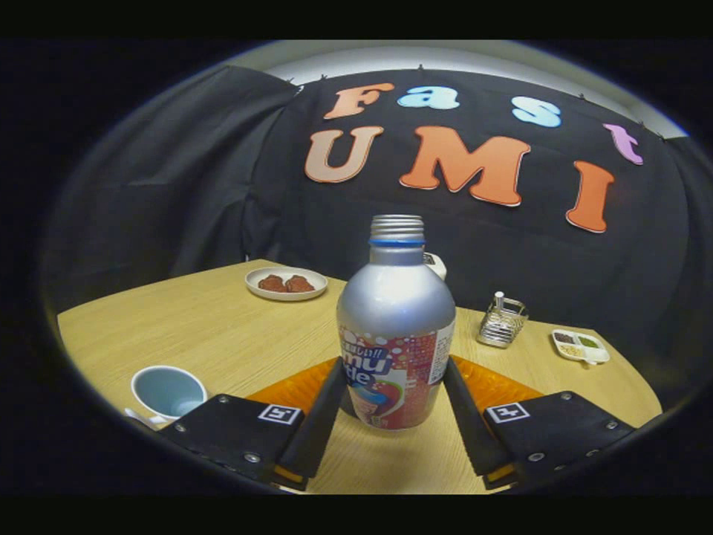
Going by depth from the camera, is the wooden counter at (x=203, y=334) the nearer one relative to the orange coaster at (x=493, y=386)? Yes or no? no
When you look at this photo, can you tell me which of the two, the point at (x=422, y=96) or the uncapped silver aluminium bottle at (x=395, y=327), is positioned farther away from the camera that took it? point at (x=422, y=96)
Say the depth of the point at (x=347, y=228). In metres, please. 0.803
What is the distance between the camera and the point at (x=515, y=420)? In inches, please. 2.1
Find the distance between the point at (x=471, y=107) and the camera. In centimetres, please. 52.7
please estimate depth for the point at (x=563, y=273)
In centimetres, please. 52.0
